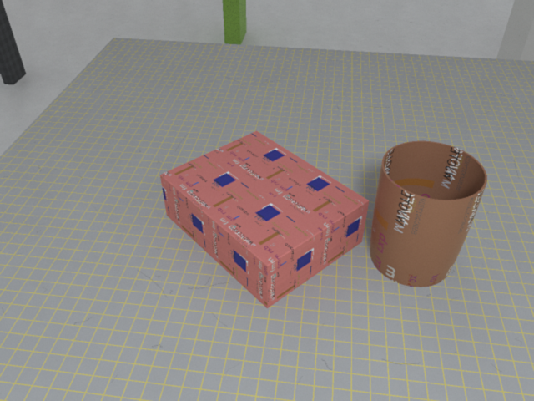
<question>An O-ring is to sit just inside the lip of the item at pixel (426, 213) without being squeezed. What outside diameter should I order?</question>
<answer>2.9 in</answer>
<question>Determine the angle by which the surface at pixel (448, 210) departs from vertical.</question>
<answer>0°</answer>
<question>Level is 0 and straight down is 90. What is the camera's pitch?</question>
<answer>40°</answer>
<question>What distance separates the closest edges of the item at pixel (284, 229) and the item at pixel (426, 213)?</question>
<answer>0.2 in</answer>
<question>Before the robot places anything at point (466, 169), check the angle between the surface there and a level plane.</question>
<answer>90°</answer>
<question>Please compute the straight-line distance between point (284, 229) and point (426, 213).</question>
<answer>4.3 in</answer>
